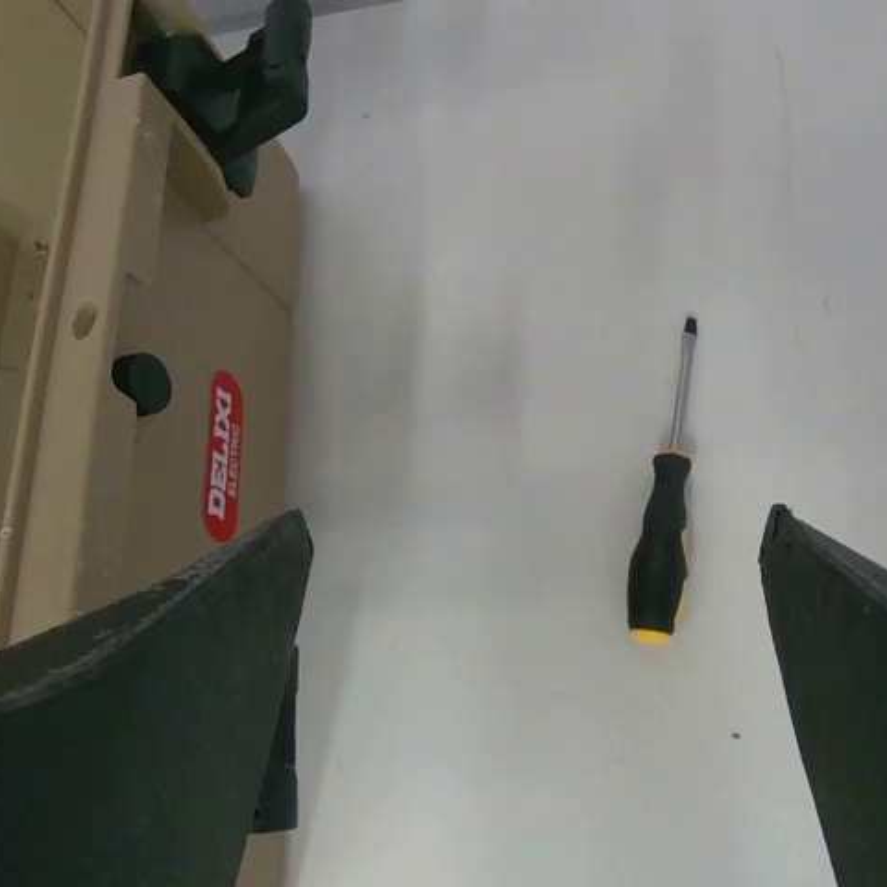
Prompt: To get the metal shaft seen at (690, 328) over to the red sticker seen at (222, 457), would it have to go right or left in the image?
Response: left

Prompt: What horizontal direction, left or right, takes the red sticker seen at (222, 457) to the screwdriver seen at (658, 564) in this picture?
Response: right

Prompt: Using the screwdriver seen at (658, 564) as the origin, is the metal shaft seen at (690, 328) up or down along the image's vertical axis?
Response: up

Prompt: do the fingertips overshoot the red sticker seen at (222, 457) when the gripper goes 0.32 meters forward? Write 1 for yes and 0 for no.
Response: 1

